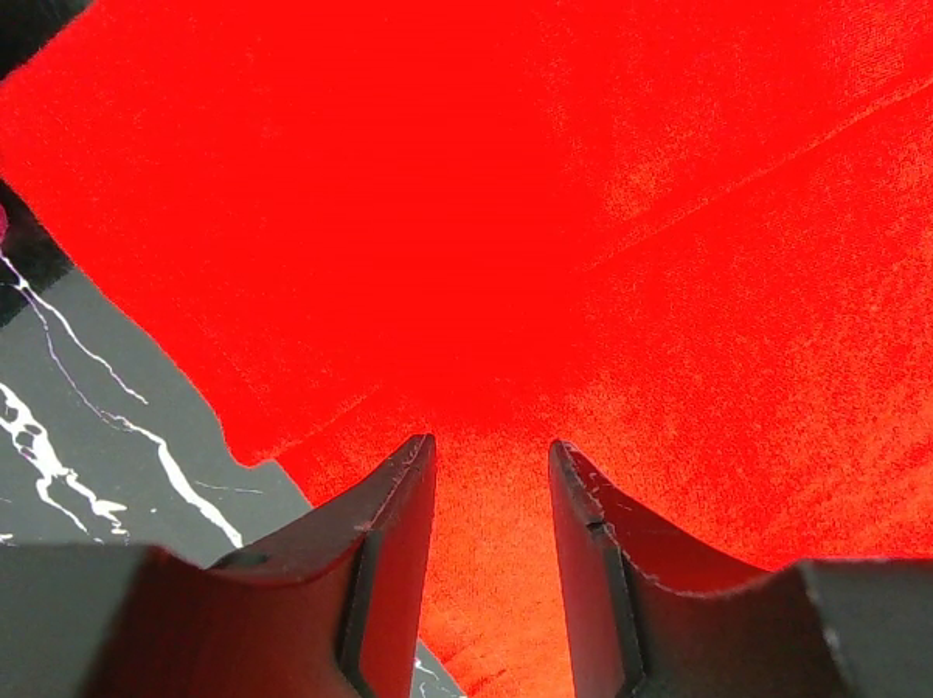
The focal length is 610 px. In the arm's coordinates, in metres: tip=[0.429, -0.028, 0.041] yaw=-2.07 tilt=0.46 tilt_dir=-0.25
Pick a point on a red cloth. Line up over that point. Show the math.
Red cloth: at (674, 236)
Going straight down, the gripper lands at: (504, 405)
Error right in the image ≈ 0.041 m
Error up in the image ≈ 0.051 m
Image right, in the arm's axes = (cos(yaw), sin(yaw)) = (cos(-2.07), sin(-2.07)) = (-0.479, -0.878)
Image up, in the arm's axes = (-sin(yaw), cos(yaw)) = (0.878, -0.479)
Move = error right × image right + error up × image up = 0.041 × (-0.479, -0.878) + 0.051 × (0.878, -0.479) = (0.025, -0.060) m
New position = tip + move = (0.429, -0.028) + (0.025, -0.060) = (0.454, -0.088) m
Distance to move = √(0.025² + (-0.060)²) = 0.065 m
Lined up before the move (within 0.02 m)? 0.065 ≥ 0.02, so no
